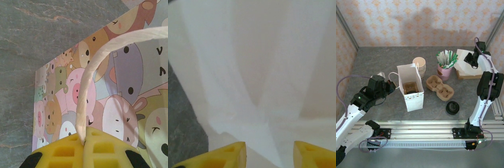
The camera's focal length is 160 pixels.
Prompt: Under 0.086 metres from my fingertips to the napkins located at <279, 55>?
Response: no

